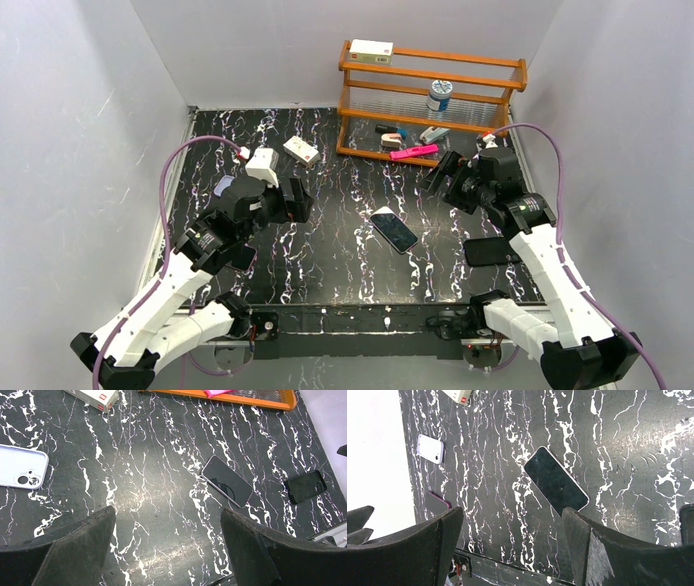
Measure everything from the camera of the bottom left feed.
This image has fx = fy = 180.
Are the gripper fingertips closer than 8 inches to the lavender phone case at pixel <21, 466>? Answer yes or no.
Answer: no
